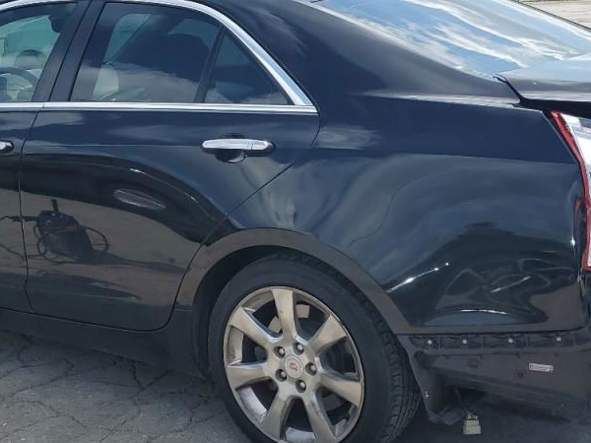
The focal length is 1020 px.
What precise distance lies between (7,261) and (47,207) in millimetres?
374

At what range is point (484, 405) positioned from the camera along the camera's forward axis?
4098 mm

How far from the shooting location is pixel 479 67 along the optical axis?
3.39 m

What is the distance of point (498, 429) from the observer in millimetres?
3932

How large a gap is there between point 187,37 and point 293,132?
0.67 meters

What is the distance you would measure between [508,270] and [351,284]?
1.73 ft

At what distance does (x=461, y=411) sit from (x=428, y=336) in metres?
0.35

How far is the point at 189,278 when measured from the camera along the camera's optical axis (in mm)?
3638

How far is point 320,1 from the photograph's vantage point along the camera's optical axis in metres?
3.71

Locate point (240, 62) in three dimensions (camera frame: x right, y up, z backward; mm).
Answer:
(-196, 568, -3616)

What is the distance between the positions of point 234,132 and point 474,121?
839 millimetres

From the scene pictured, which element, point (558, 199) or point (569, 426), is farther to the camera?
point (569, 426)

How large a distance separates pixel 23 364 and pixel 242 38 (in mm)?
1966

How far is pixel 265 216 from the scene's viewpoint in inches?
133

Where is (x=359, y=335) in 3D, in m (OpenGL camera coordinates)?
(0.20, -0.36, -3.28)

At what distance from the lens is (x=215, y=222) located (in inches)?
138

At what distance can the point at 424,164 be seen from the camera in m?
3.16

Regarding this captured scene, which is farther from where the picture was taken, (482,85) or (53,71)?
(53,71)

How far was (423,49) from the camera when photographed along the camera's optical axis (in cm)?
346

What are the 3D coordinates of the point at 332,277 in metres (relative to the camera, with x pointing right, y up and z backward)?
(0.12, -0.18, -3.33)
